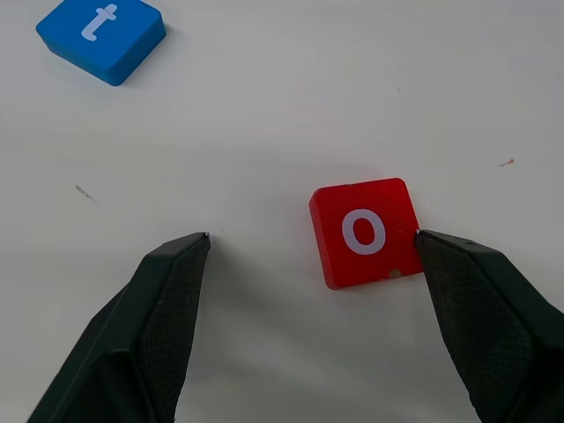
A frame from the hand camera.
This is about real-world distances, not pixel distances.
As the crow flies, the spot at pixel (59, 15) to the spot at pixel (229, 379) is 132 mm.
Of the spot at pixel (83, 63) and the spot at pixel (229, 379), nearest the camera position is the spot at pixel (229, 379).
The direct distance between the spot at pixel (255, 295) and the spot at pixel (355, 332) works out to 33 mm.
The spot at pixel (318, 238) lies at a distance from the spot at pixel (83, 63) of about 102 mm.
